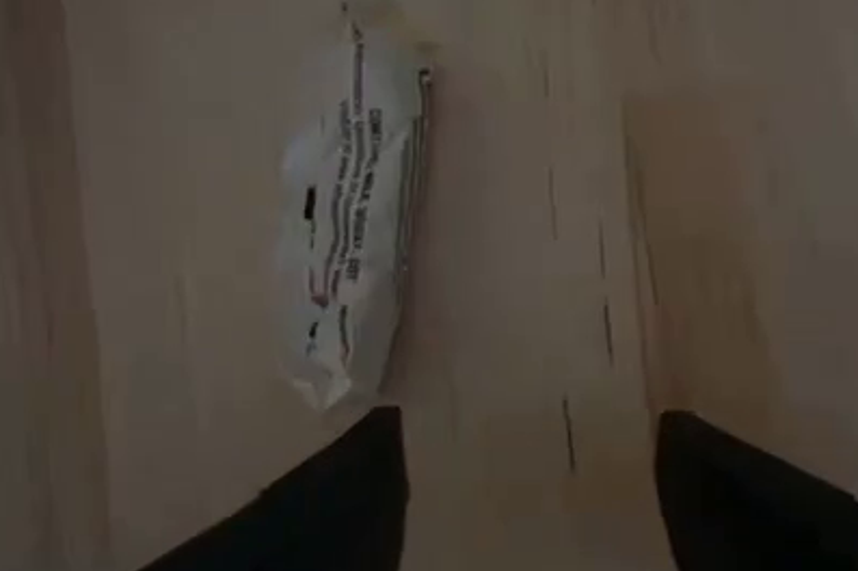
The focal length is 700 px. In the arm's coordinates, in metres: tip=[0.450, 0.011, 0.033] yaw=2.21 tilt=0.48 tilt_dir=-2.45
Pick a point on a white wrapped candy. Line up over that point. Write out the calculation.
White wrapped candy: at (349, 232)
Spot straight below the gripper: (534, 441)
Offset right in the picture ≈ -0.034 m
Offset up in the picture ≈ 0.039 m
Picture right, in the arm's axes = (cos(yaw), sin(yaw)) = (cos(2.21), sin(2.21)) = (-0.597, 0.803)
Picture up, in the arm's axes = (-sin(yaw), cos(yaw)) = (-0.803, -0.597)
Move = offset right × picture right + offset up × picture up = -0.034 × (-0.597, 0.803) + 0.039 × (-0.803, -0.597) = (-0.011, -0.051) m
Target = tip + move = (0.450, 0.011) + (-0.011, -0.051) = (0.439, -0.040) m
Length of the move = √((-0.011)² + (-0.051)²) = 0.052 m
Lined up to begin with (within 0.02 m)? 0.052 ≥ 0.02, so no
